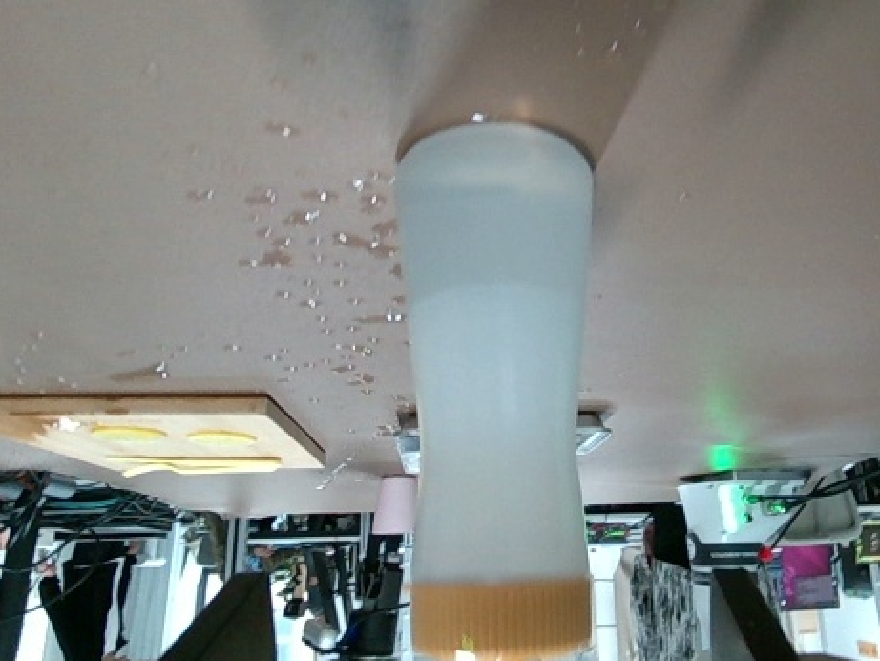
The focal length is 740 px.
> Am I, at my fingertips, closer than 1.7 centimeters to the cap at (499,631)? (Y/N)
N
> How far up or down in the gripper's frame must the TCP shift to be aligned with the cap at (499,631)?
2.7 centimeters down
